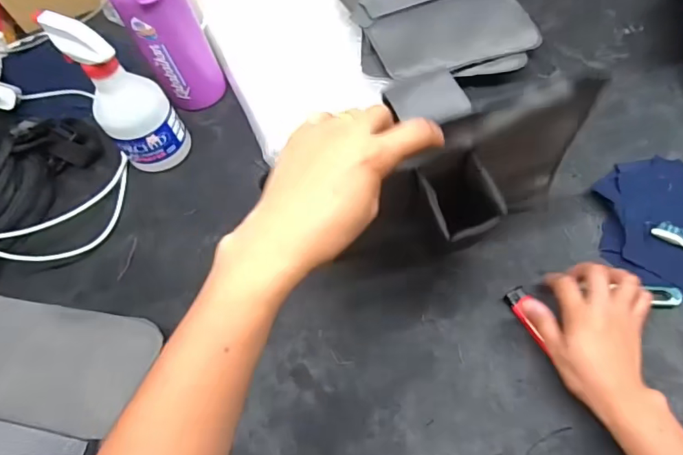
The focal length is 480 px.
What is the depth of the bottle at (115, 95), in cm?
55.0
